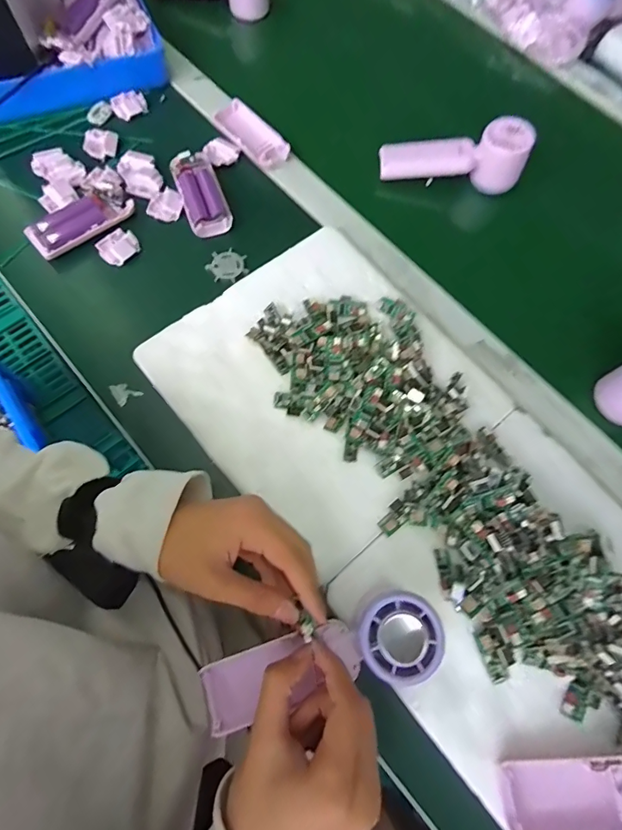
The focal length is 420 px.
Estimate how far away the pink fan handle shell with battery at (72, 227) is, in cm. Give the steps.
Endpoints: (36, 249), (132, 199)
True span ~ 11.3 cm
Apparent span = sqrt((132 - 36)**2 + (249 - 199)**2) = 108 px
Depth = focal length * true span / apparent span = 420 * 11.3 / 108 = 43.9 cm
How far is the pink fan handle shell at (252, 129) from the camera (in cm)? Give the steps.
Endpoints: (223, 108), (283, 163)
True span ~ 9.7 cm
Apparent span = sqrt((283 - 223)**2 + (163 - 108)**2) = 81 px
Depth = focal length * true span / apparent span = 420 * 9.7 / 81 = 50.3 cm
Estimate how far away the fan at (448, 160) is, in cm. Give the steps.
Endpoints: (379, 179), (535, 141)
True span ~ 18.5 cm
Apparent span = sqrt((535 - 379)**2 + (179 - 141)**2) = 161 px
Depth = focal length * true span / apparent span = 420 * 18.5 / 161 = 48.3 cm
